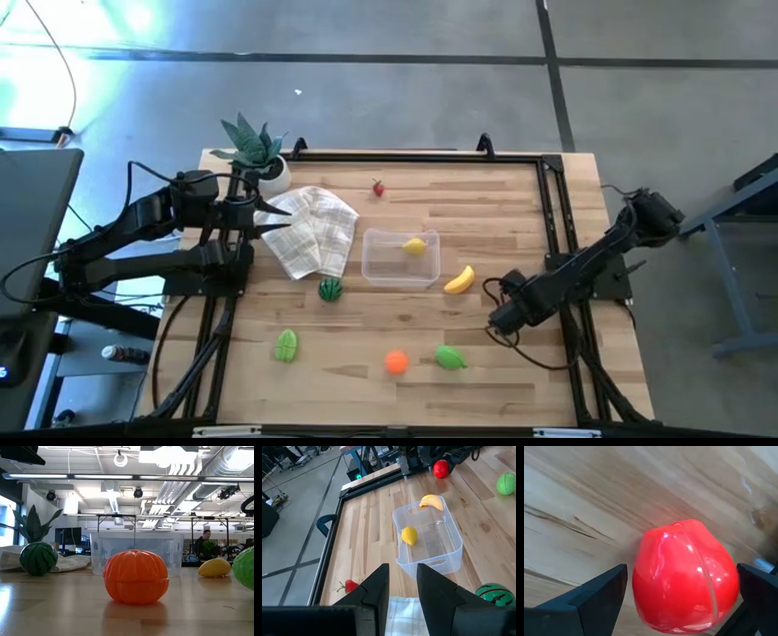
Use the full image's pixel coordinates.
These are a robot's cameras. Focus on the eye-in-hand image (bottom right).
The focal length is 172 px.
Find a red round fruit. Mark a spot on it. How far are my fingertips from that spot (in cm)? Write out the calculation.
Where the fingertips would meet: pixel (682, 570), depth ~ 10.9 cm
Red round fruit: pixel (686, 575), depth ~ 7.8 cm
Forward = object depth - fingertip depth = 7.8 - 10.9 = -3.1 cm
Right of the fingertips ~ -0.1 cm
Down from the fingertips ~ -0.3 cm
Distance = sqrt(forward**2 + right**2 + down**2) = sqrt((-3.1)**2 + (-0.1)**2 + (-0.3)**2) = 3.1 cm
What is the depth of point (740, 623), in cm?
15.4
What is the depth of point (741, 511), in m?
0.124
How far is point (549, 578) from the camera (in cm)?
10.7
